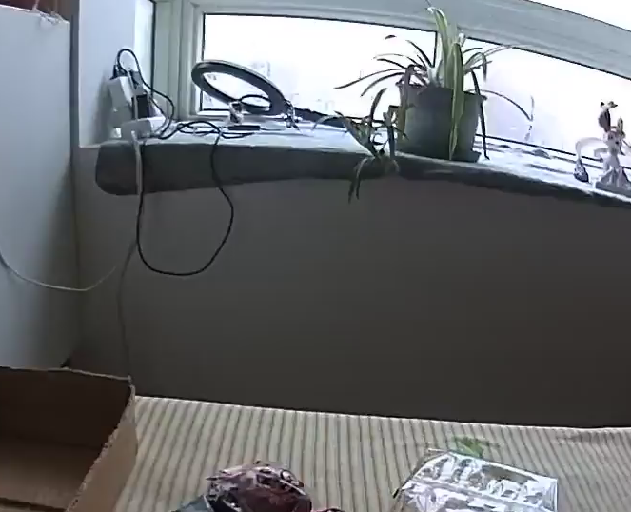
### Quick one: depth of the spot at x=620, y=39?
58.9 inches

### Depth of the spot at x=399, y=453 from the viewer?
18.0 inches

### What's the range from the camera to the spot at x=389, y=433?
19.1 inches

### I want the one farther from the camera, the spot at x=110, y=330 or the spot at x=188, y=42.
the spot at x=188, y=42

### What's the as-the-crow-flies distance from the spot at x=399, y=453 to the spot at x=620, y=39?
62.0 inches

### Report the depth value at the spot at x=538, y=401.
36.2 inches

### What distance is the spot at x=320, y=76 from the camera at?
61.2 inches

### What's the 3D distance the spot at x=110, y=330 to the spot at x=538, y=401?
28.1 inches

